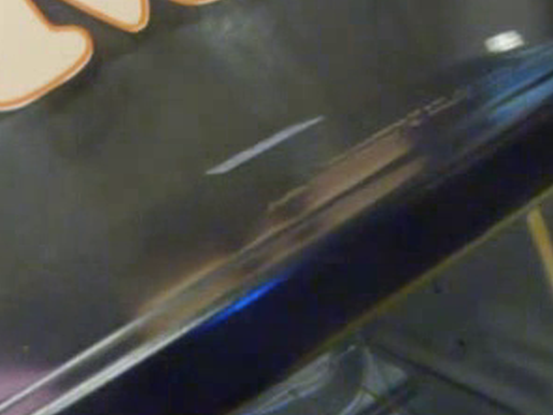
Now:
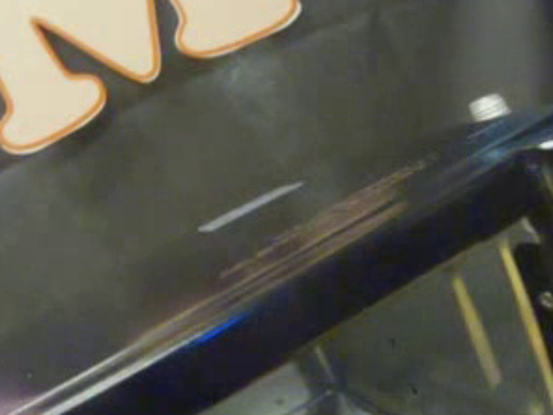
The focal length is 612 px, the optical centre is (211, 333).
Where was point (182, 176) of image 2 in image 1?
[178, 128]
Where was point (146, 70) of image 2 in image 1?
[135, 18]
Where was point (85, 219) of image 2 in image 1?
[77, 177]
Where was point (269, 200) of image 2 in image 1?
[271, 151]
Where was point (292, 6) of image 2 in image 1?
out of view
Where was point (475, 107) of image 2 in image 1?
[491, 44]
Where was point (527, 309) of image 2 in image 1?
out of view
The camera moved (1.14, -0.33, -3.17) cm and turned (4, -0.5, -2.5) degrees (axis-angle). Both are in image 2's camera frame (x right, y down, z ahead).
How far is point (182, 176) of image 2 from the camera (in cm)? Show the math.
Same point in image 1: (178, 128)
Lens distortion: too large to triangulate
Depth by eye: about 58.2 cm
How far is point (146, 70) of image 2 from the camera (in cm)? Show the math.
Same point in image 1: (135, 18)
Lens distortion: too large to triangulate
Depth by eye: about 55.0 cm
